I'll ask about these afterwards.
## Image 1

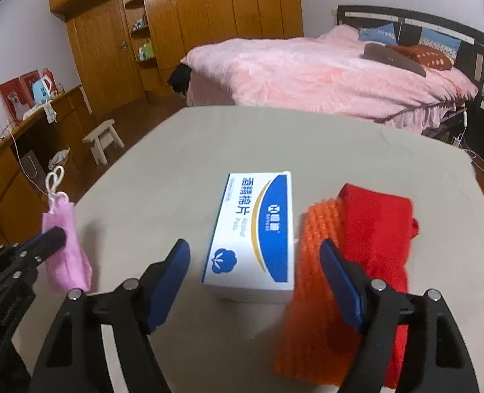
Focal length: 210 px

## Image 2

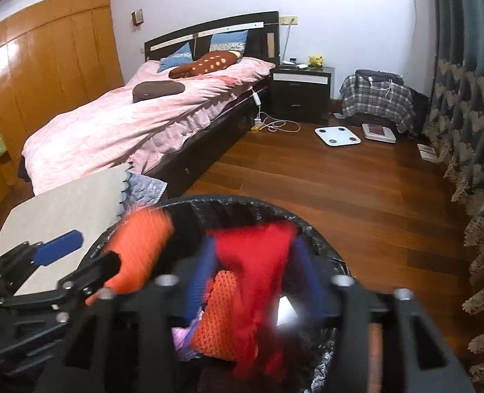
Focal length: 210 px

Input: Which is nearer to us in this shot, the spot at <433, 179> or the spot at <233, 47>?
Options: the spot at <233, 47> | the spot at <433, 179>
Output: the spot at <433, 179>
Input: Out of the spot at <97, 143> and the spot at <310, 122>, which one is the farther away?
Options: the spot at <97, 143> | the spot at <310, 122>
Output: the spot at <310, 122>
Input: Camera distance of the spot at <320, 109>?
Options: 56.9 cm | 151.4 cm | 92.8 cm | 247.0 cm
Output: 151.4 cm
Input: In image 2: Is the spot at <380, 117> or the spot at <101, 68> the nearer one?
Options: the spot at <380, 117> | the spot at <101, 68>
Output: the spot at <380, 117>
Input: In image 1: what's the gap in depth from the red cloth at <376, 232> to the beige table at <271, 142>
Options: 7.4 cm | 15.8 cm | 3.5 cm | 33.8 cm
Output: 15.8 cm
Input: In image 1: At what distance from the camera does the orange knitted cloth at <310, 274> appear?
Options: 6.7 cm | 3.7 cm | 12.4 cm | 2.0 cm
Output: 12.4 cm
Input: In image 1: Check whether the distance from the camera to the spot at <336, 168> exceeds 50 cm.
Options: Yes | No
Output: No
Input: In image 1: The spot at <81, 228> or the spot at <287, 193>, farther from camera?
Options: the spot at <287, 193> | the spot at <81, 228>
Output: the spot at <81, 228>
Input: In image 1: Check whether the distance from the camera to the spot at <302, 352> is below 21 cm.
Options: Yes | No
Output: Yes
